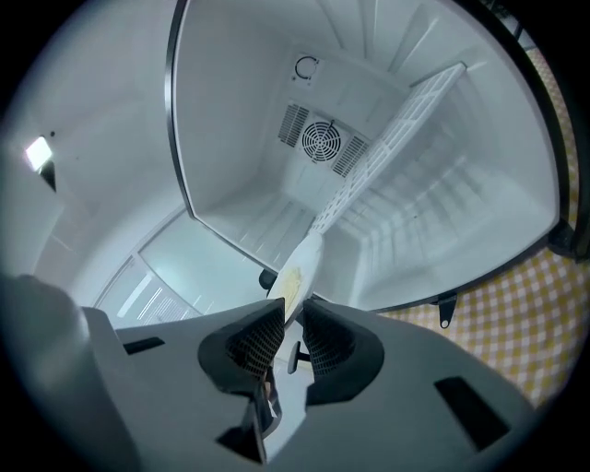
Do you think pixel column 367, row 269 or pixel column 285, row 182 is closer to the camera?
pixel column 367, row 269
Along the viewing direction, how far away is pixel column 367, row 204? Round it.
0.31 m
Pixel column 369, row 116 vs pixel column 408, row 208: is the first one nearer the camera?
yes
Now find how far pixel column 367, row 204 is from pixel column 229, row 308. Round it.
1.36 m
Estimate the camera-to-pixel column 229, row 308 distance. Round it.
1.12 m
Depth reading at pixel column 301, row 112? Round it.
0.23 m
